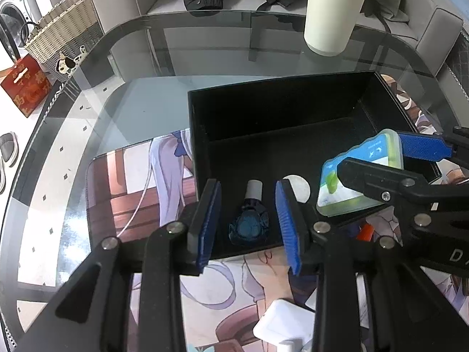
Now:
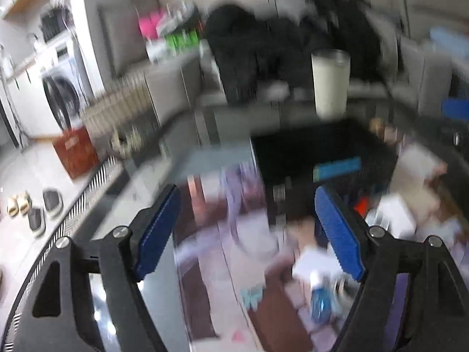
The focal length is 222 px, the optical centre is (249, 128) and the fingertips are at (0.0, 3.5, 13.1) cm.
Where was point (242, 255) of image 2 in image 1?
[186, 300]
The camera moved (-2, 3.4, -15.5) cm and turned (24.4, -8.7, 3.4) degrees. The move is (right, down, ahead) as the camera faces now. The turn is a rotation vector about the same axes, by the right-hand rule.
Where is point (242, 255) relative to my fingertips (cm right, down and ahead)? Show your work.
Match in image 1: (186, 300)
Lens distortion: too large to triangulate
Estimated depth ≈ 22.0 cm
Right of the camera ≈ -0.7 cm
Down from the camera ≈ 14.3 cm
Offset = (right, down, depth) - fingertips = (-0.7, 14.3, 22.0) - (0.0, 3.5, 13.1) = (-0.7, 10.8, 8.9) cm
Is that point where the fingertips would close? no
